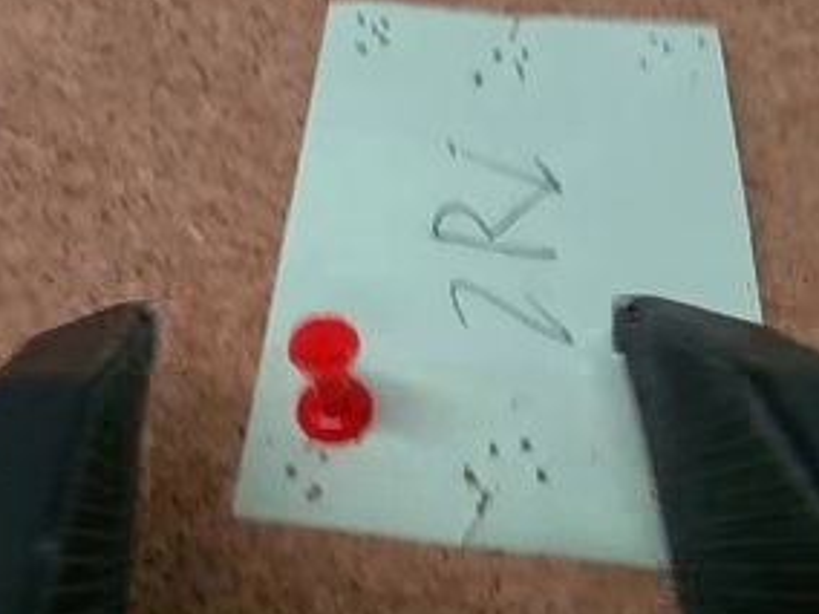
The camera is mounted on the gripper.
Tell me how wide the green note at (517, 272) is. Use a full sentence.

Measured across, the green note at (517, 272) comes to 5 cm.

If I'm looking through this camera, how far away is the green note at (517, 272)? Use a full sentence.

In camera coordinates, the green note at (517, 272) has a depth of 12 cm.

